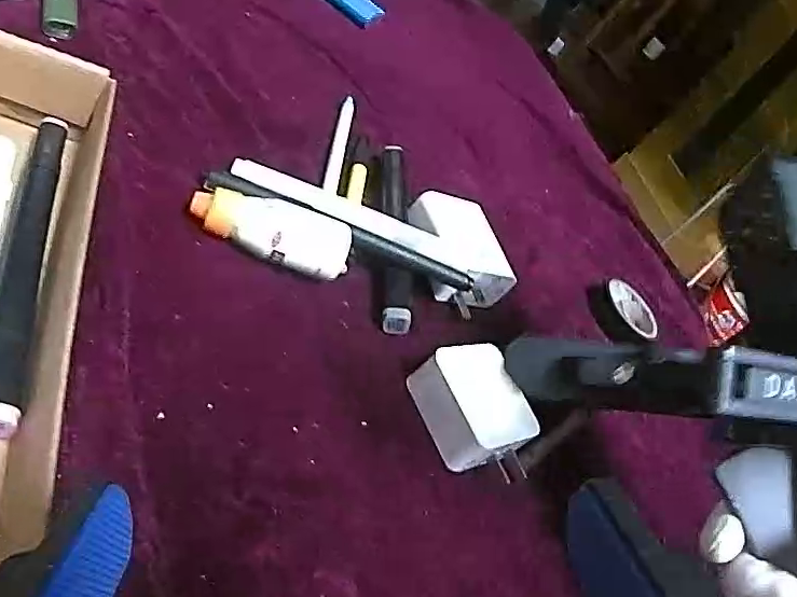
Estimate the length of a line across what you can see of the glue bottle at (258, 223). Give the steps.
Physical size ~ 7.3 cm
Opposite edges: (192, 200), (349, 256)
Size in pixels = sqrt((349 - 192)**2 + (256 - 200)**2) = 167 px
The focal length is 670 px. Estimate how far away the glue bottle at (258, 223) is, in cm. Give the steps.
Distance = focal length * physical size / size in pixels = 670 * 7.3 / 167 = 29.3 cm
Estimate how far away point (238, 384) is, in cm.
24.5
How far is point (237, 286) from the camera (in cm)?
27.6
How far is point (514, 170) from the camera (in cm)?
52.3
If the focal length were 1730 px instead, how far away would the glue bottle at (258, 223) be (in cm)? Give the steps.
Distance = focal length * physical size / size in pixels = 1730 * 7.3 / 167 = 75.6 cm
